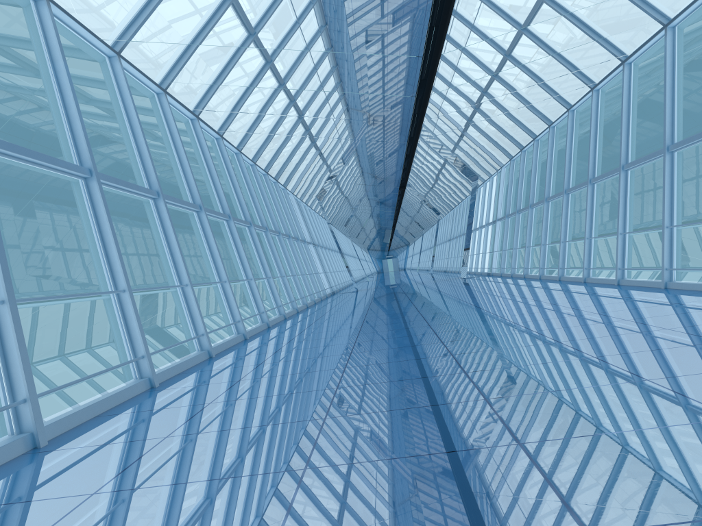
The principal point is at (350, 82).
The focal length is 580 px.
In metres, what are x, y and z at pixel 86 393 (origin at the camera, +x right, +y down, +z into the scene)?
(-13.53, 15.95, 29.72)

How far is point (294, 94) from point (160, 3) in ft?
12.6

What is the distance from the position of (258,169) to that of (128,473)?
16.5 m

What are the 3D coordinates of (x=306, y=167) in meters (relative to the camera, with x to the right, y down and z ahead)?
(-1.41, 2.71, 18.45)

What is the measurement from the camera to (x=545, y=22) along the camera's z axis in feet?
27.0

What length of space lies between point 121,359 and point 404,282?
46.7 feet

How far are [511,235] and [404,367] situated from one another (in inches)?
1270

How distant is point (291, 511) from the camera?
2.25m

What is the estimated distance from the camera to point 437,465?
2.56 meters

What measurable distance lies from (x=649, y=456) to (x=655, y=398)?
95 centimetres

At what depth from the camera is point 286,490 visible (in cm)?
248

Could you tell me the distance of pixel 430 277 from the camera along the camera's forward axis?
34.3 meters

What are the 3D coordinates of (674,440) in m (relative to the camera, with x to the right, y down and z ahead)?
(1.39, 1.55, 2.50)

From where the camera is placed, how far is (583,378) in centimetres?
386

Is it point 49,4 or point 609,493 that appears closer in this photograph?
point 609,493

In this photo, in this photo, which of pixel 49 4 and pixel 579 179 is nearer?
pixel 49 4

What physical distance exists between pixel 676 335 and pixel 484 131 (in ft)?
33.9

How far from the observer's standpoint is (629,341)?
16.5 feet

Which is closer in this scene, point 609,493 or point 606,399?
point 609,493

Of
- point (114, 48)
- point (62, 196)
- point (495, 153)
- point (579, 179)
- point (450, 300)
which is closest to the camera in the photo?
point (114, 48)

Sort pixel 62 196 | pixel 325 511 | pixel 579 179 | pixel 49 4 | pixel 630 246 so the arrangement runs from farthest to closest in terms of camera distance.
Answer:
pixel 62 196 > pixel 579 179 > pixel 630 246 > pixel 49 4 > pixel 325 511

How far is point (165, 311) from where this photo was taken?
25.2 m

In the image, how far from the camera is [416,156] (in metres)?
15.6
